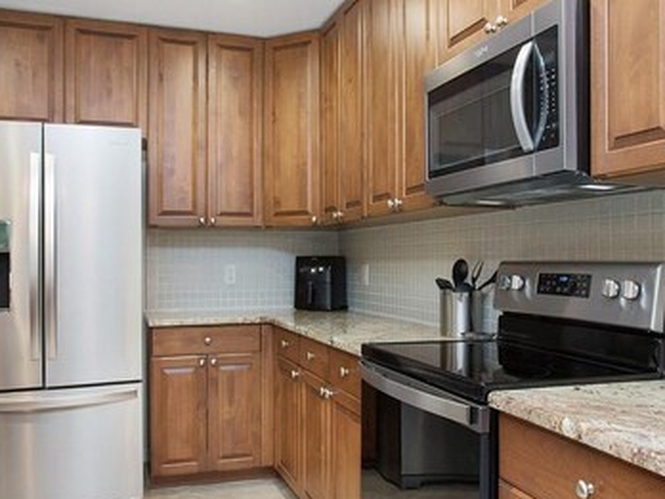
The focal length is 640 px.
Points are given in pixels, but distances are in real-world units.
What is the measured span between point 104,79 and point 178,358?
150 cm

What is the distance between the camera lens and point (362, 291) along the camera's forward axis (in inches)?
143

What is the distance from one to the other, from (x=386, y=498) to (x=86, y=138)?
6.64 feet

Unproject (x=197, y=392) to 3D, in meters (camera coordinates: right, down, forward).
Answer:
(-0.68, 0.73, 3.29)

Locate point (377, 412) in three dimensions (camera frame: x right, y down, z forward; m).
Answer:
(0.14, 0.51, 2.02)

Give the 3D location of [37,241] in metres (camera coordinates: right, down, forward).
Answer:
(-1.28, -0.03, 2.80)

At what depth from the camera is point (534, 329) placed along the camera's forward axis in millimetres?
2033

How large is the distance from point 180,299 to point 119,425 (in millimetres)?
977

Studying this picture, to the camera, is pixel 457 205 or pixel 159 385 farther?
pixel 159 385

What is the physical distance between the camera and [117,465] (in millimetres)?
2964

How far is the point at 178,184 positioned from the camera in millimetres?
3501

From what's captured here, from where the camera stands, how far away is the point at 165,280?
3.78 m

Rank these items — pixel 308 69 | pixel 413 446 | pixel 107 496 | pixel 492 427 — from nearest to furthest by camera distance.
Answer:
pixel 492 427, pixel 413 446, pixel 107 496, pixel 308 69

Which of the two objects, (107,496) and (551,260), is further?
(107,496)

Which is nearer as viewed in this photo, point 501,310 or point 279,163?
point 501,310

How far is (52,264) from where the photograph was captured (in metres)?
2.83

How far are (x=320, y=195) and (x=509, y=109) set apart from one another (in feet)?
6.04

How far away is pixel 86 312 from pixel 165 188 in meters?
0.86

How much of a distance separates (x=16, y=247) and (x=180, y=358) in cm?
94

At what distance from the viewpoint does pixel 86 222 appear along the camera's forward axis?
2.90m

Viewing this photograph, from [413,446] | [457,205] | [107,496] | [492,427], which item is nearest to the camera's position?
[492,427]

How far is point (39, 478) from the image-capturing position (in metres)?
2.84

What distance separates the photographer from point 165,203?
3486 millimetres
